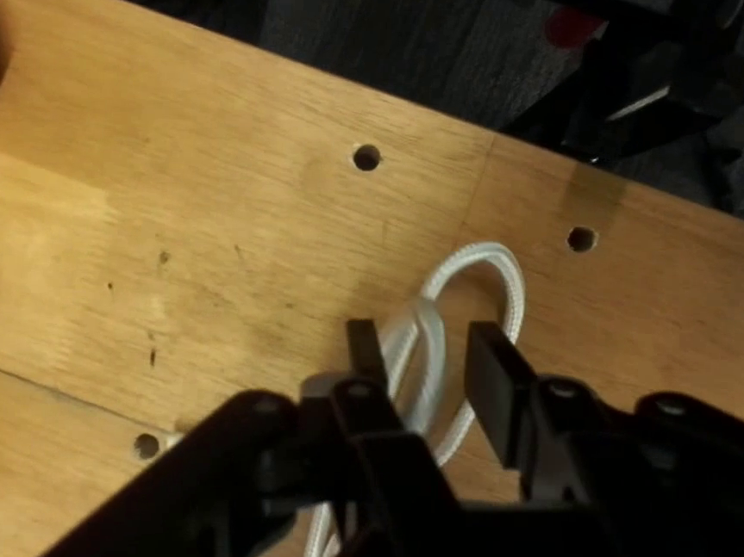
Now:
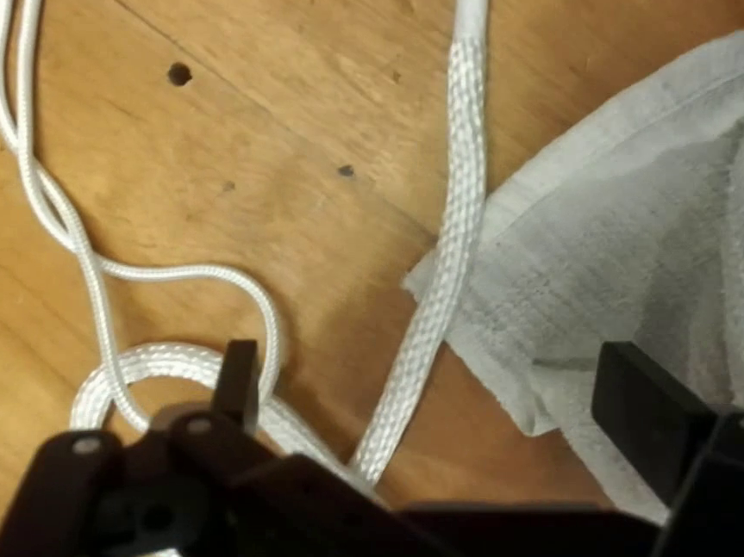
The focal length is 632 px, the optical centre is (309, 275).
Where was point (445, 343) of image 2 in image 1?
out of view
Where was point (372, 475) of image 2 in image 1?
out of view
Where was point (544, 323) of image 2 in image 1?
out of view
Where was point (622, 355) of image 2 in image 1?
on the gripper
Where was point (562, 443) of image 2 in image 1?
out of view
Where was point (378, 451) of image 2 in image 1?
out of view
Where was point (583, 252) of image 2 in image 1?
out of view
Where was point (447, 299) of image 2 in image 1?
out of view
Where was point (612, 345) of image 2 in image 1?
on the gripper
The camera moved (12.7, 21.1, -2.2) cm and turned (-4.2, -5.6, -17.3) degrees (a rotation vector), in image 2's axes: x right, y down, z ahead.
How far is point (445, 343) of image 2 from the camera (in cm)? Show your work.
Match in image 1: out of view, so can't triangulate
Depth ≈ 24.6 cm
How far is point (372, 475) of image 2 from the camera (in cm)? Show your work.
Match in image 1: out of view, so can't triangulate
Depth ≈ 24.4 cm
